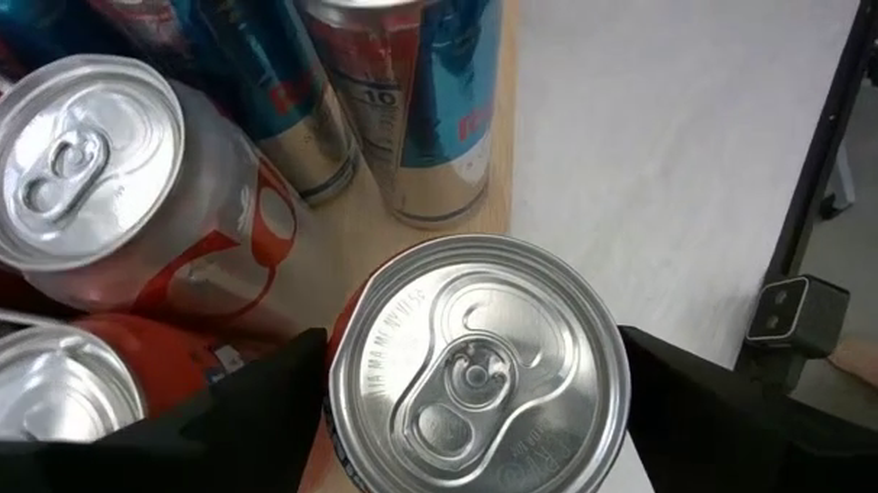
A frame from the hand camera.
If the blue can at pixel column 406, row 50 is handed over to where the silver-and-red can at pixel column 129, row 202 sits, which way does it travel in the image, right or left?
Left.
If the silver-and-red can at pixel column 129, row 202 is dragged toward the blue can at pixel column 406, row 50, which side of the silver-and-red can at pixel column 129, row 202 trails, right or left?
Left.
